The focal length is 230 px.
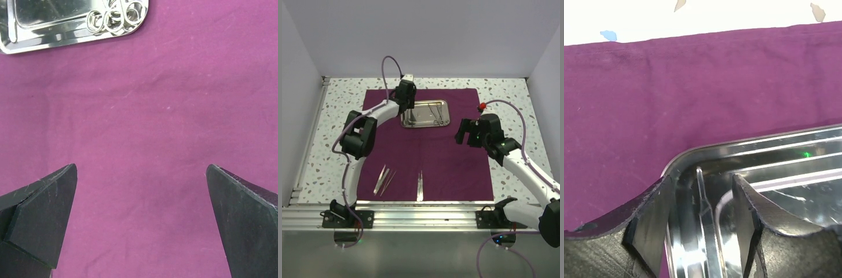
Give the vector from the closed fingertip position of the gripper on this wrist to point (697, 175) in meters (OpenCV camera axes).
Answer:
(-0.004, 0.002, 0.023)

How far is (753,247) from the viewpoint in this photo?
73 mm

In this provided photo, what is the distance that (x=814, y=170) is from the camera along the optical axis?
0.543 feet

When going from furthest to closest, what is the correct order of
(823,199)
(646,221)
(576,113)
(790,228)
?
1. (576,113)
2. (823,199)
3. (646,221)
4. (790,228)

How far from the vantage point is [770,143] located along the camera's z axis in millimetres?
168

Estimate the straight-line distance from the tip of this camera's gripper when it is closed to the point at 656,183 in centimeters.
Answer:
3.4

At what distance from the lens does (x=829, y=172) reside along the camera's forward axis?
0.165 m

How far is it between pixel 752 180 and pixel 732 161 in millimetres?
20

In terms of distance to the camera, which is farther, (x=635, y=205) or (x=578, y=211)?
(x=578, y=211)

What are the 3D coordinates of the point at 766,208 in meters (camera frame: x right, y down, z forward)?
(0.025, 0.027, 0.088)

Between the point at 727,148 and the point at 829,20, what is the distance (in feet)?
0.442

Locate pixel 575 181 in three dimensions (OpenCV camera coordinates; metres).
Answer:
(-0.099, 0.033, 0.179)

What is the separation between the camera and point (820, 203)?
0.163 m

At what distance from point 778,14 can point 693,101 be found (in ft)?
0.328

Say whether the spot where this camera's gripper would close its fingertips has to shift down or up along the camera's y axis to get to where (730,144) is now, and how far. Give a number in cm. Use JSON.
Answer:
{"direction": "up", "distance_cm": 2.1}

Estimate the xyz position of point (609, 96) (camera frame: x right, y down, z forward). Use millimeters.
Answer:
(-75, -34, 183)

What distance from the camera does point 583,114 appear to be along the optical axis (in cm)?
18.3

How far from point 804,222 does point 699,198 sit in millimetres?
106

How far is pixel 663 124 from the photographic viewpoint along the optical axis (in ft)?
0.581

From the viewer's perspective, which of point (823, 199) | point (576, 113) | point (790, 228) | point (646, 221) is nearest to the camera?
point (790, 228)

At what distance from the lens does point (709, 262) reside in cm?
16.4

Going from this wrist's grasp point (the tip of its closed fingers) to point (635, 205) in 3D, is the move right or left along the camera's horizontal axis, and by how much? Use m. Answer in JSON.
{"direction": "left", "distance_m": 0.028}

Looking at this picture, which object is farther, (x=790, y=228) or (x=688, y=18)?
(x=688, y=18)

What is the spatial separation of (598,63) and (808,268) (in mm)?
197

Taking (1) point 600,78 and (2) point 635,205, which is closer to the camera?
(2) point 635,205

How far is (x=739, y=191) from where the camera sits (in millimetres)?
110

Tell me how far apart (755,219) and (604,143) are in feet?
0.468
